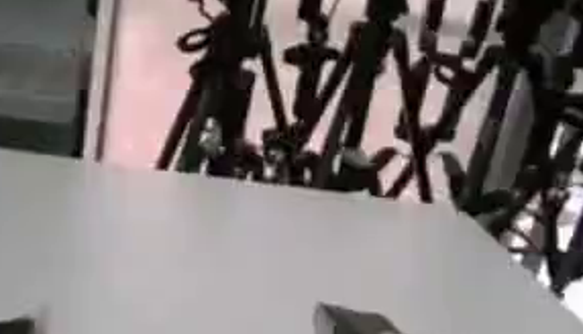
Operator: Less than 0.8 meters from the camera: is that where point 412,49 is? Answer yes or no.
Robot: no
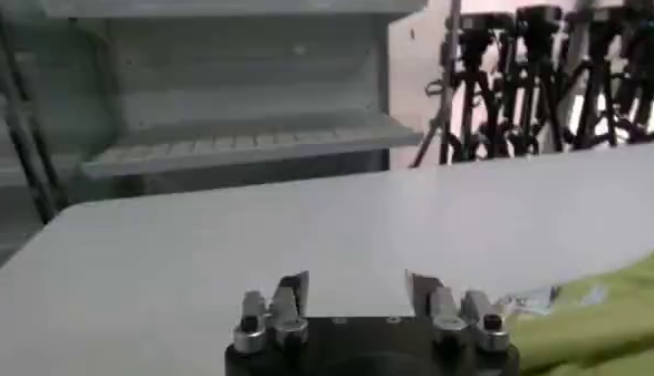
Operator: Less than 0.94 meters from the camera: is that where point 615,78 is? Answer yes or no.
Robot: no
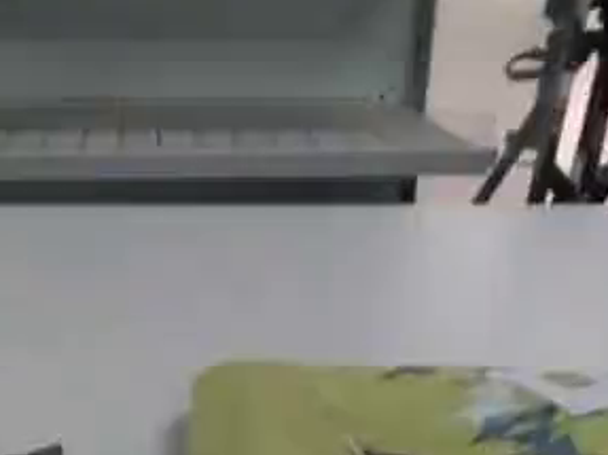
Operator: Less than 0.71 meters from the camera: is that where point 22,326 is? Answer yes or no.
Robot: yes
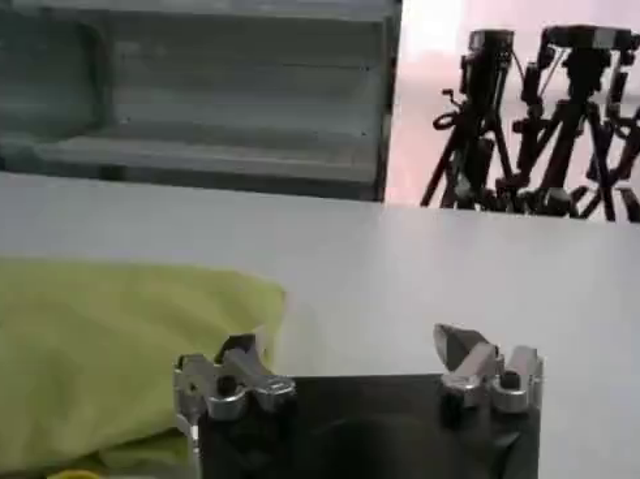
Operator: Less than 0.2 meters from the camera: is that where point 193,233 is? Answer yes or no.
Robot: no
